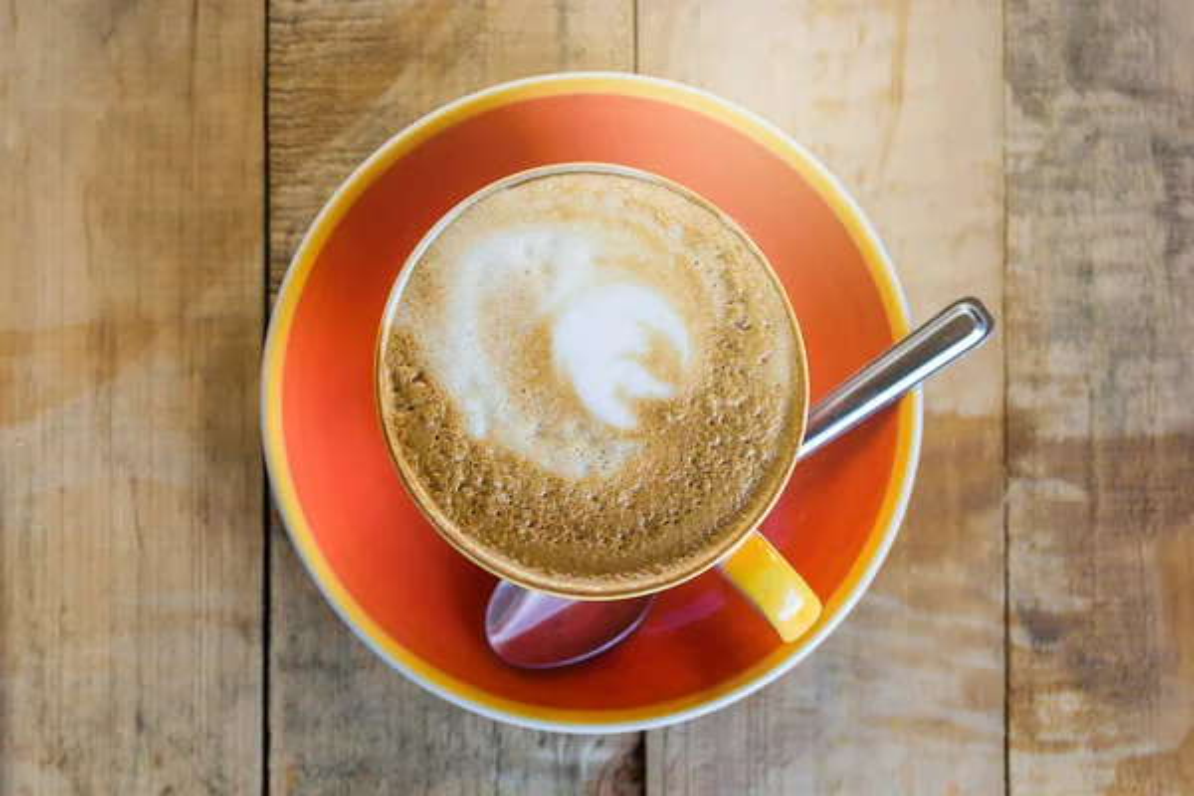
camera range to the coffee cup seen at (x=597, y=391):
35.1 cm.
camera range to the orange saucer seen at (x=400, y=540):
38.9 cm.
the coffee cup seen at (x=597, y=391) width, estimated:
8.9 cm.
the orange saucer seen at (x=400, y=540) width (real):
14.9 cm.
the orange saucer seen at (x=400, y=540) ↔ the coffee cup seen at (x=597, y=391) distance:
6.8 cm.
